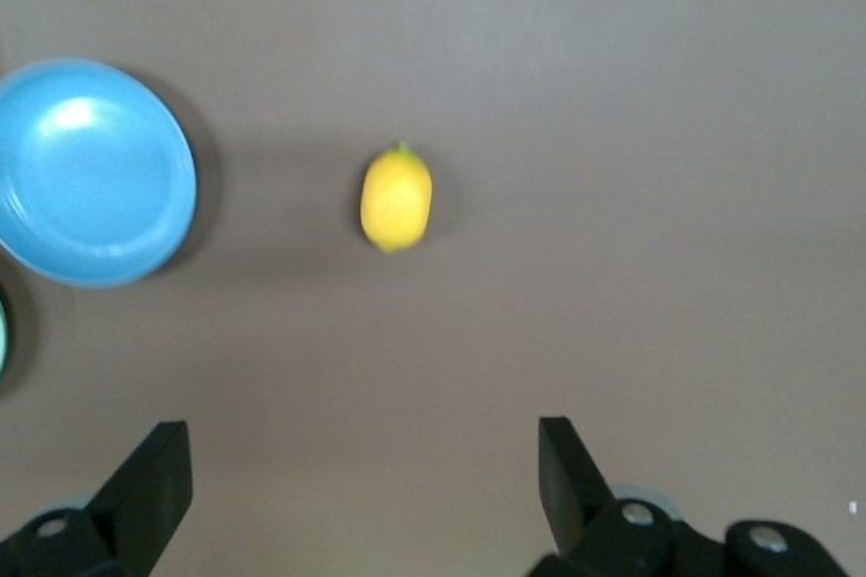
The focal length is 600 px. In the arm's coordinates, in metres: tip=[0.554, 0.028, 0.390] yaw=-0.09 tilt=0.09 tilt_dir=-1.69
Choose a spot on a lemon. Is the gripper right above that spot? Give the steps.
Lemon: at (396, 197)
Going straight down, the gripper lands at: (389, 200)
Error right in the image: about 0.006 m
Error up in the image: about 0.003 m
Image right, in the arm's axes = (cos(yaw), sin(yaw)) = (cos(-0.09), sin(-0.09)) = (0.996, -0.090)
Image up, in the arm's axes = (-sin(yaw), cos(yaw)) = (0.090, 0.996)
Move = error right * image right + error up * image up = 0.006 * (0.996, -0.090) + 0.003 * (0.090, 0.996) = (0.006, 0.002) m
Goal = tip + move = (0.554, 0.028) + (0.006, 0.002) = (0.560, 0.030) m
Distance to move = sqrt(0.006^2 + 0.002^2) = 0.006 m
Lined up (within 0.02 m)? 0.006 < 0.02, so yes
